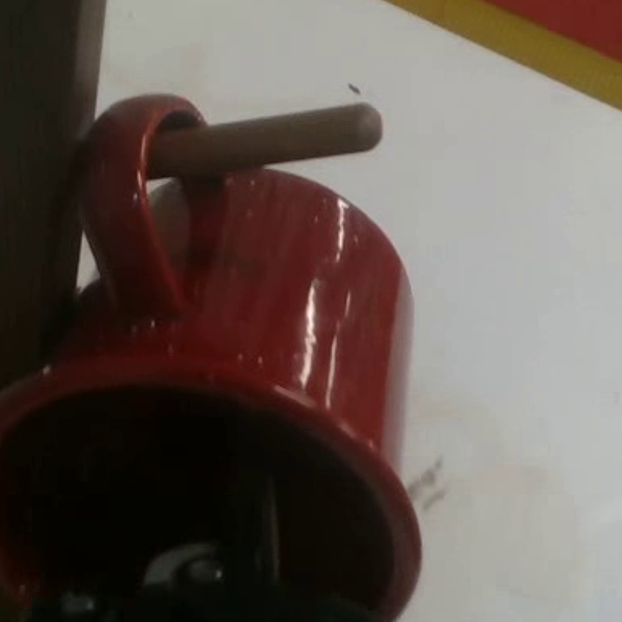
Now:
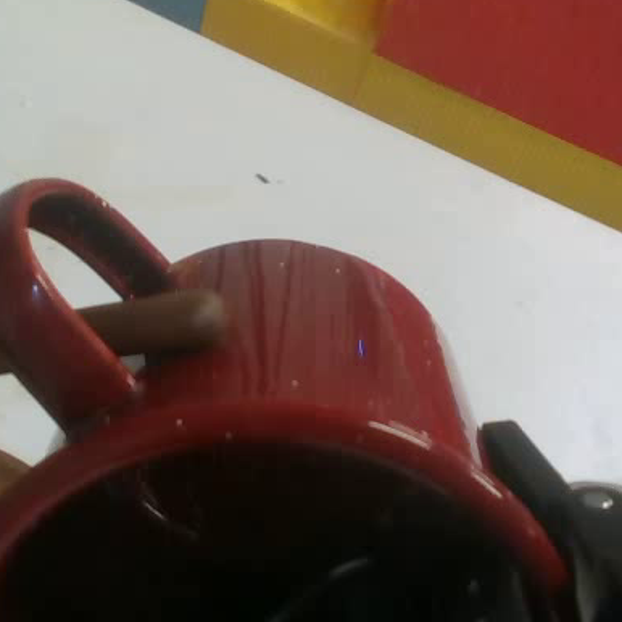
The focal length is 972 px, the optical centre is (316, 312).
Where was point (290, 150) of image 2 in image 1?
[379, 65]
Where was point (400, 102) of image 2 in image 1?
[478, 36]
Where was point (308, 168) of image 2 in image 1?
[396, 82]
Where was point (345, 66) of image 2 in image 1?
[425, 1]
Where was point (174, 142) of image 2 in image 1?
[270, 55]
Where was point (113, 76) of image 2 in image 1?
out of view
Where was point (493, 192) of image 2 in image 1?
[575, 109]
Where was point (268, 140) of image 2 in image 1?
[357, 56]
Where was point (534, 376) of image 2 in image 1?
[612, 276]
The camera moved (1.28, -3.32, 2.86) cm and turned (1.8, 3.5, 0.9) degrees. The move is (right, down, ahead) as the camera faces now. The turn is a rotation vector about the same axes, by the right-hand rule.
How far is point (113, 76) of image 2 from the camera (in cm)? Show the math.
Same point in image 1: out of view, so can't triangulate
Estimated depth ≈ 51.0 cm
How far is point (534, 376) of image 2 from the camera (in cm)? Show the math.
Same point in image 1: (612, 276)
Lens distortion: small
Corrected for the turn = (612, 276) rotated by (-1.8, -3.5, -0.9) degrees = (548, 303)
Shift in y = 303 - 376 = -73 px
Pixels from centre = 303 - 312 = -9 px
Depth = (focal length · move down - pixels from centre · move ahead) / shift = (972 · (-3.32) - (-9) · 2.86) / (-73) = (-3227.04 - (-25.74)) / (-73) = -3201.3 / (-73) = 43.9 cm
